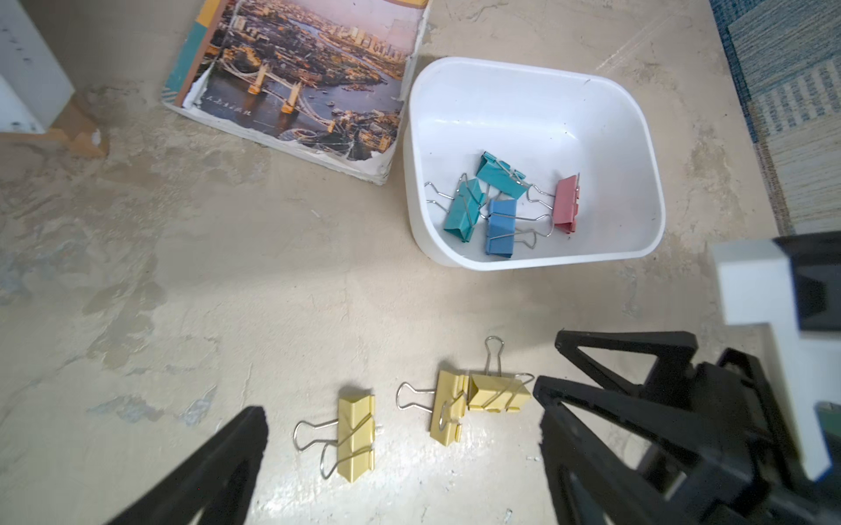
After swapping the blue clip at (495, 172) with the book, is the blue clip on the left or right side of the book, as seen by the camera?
left
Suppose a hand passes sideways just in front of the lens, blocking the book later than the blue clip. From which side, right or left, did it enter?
right
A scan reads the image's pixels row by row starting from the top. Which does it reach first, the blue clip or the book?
the book
